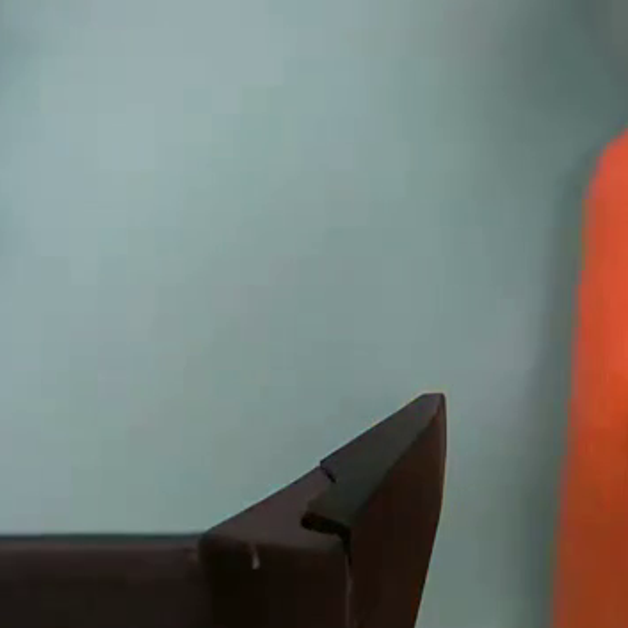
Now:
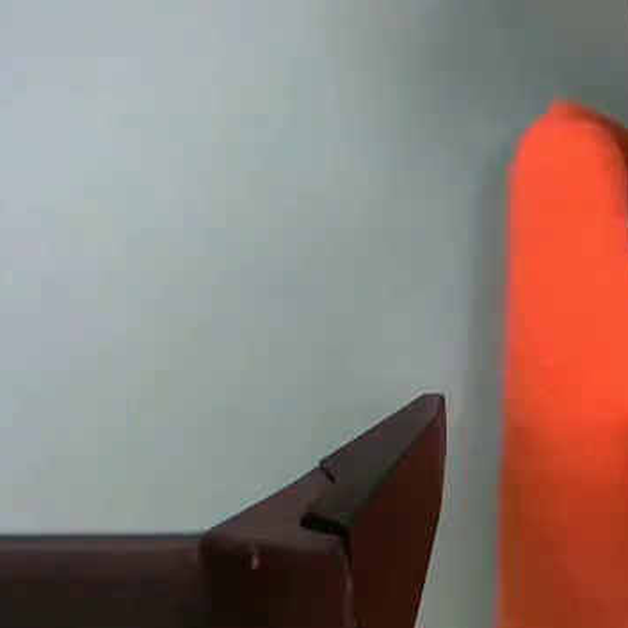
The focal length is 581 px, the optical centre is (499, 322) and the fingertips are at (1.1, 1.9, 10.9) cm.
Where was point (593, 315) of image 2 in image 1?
out of view
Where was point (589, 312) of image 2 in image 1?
out of view
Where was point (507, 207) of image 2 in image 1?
[584, 223]
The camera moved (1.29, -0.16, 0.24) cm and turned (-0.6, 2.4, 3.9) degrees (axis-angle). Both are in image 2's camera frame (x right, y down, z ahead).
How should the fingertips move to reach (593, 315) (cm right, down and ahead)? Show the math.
Match in image 1: out of view, so can't triangulate
Depth by eye ≈ 13.3 cm
Right of the camera = (x - centre x) * depth / focal length = (593 - 499) * 13.3 / 581 = 2.2 cm
Down from the camera = (y - centre y) * depth / focal length = (315 - 322) * 13.3 / 581 = -0.2 cm
Offset = (right, down, depth) - fingertips = (2.2, -0.2, 13.3) - (1.1, 1.9, 10.9) = (1.1, -2.1, 2.4) cm
Between the fingers? no
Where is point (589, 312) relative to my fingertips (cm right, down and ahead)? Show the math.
Match in image 1: out of view, so can't triangulate
Depth by eye ≈ 13.4 cm
Right of the camera = (x - centre x) * depth / focal length = (589 - 499) * 13.4 / 581 = 2.1 cm
Down from the camera = (y - centre y) * depth / focal length = (312 - 322) * 13.4 / 581 = -0.2 cm
Offset = (right, down, depth) - fingertips = (2.1, -0.2, 13.4) - (1.1, 1.9, 10.9) = (1.0, -2.1, 2.5) cm
Between the fingers? no
